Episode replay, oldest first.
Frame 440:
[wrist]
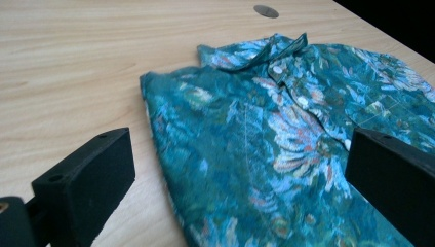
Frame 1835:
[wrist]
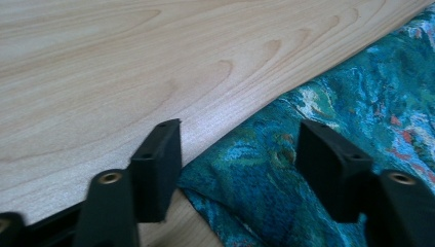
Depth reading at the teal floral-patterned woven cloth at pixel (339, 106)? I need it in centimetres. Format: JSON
{"result_cm": 13.7}
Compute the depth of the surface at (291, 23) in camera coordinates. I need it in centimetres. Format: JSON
{"result_cm": 18.8}
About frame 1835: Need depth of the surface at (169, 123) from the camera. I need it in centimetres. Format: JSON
{"result_cm": 9.3}
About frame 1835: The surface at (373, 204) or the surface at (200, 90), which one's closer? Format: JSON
{"result": "surface at (373, 204)"}
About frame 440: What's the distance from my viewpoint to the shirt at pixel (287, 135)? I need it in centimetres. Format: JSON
{"result_cm": 22.5}
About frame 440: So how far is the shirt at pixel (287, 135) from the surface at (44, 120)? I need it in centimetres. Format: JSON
{"result_cm": 21.7}
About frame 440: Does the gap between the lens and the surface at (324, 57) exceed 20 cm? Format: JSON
{"result": true}
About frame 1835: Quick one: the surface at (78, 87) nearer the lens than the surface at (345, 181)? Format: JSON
{"result": false}
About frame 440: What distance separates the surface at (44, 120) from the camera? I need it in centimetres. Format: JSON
{"result_cm": 18.0}
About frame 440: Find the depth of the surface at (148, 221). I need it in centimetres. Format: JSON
{"result_cm": 15.0}
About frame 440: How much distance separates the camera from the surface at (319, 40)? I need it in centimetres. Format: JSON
{"result_cm": 38.5}
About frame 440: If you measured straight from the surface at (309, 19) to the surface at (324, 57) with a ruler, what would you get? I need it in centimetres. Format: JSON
{"result_cm": 16.2}
